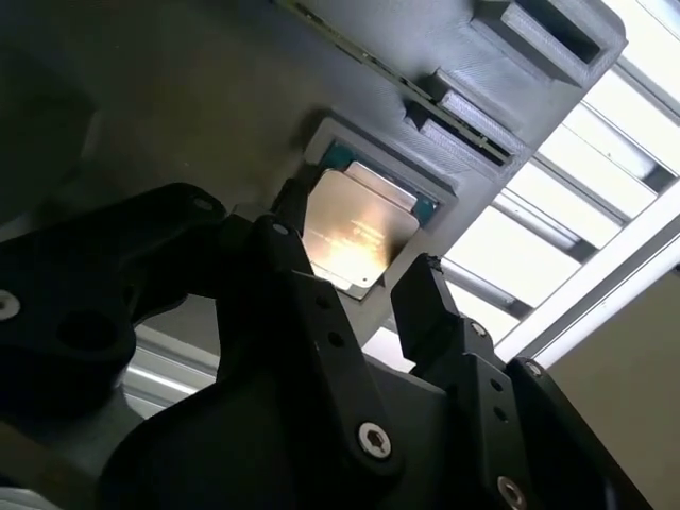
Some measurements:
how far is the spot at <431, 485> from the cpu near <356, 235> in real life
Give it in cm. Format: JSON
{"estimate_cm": 10.1}
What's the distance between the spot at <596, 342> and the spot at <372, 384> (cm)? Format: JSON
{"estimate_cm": 36.5}
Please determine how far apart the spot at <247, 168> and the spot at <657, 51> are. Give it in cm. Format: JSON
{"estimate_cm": 15.2}
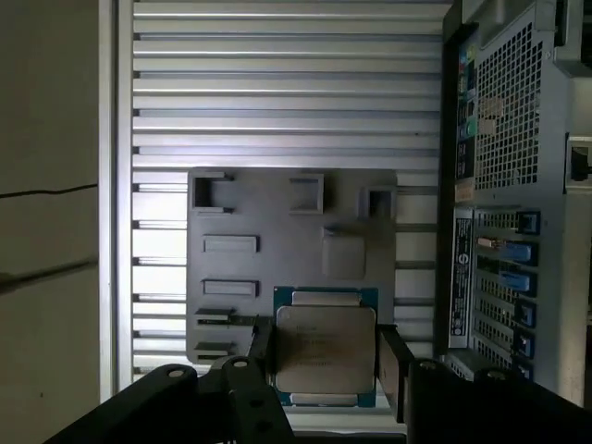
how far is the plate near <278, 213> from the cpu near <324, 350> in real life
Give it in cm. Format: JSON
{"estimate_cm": 23.6}
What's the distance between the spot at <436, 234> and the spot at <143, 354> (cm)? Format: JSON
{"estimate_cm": 34.0}
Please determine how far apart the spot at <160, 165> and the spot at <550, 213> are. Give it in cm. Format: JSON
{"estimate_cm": 34.9}
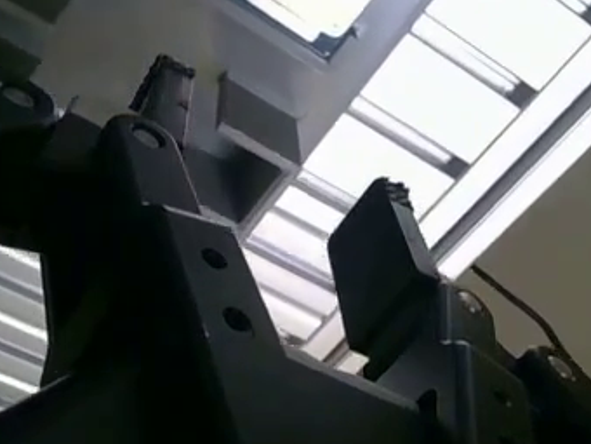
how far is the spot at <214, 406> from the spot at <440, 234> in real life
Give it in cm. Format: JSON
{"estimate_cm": 25.6}
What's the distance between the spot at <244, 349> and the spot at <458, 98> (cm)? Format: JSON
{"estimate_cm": 22.0}
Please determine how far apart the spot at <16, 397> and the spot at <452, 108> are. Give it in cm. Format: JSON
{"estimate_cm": 26.3}
